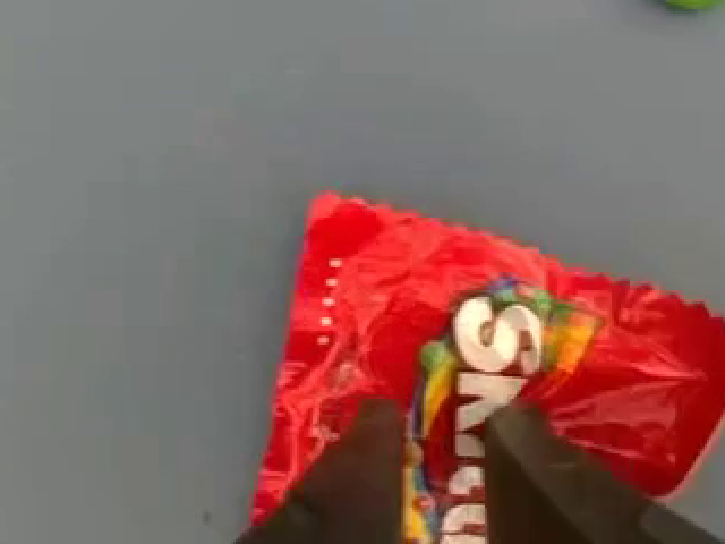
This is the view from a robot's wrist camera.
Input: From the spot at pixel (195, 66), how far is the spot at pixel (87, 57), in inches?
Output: ~0.6 in
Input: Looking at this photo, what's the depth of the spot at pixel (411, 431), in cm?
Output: ~9.8 cm
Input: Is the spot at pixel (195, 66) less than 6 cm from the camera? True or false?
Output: false
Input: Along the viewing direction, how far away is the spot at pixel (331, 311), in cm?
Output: ~9.9 cm
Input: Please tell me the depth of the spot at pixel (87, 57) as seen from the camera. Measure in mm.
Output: ~106 mm
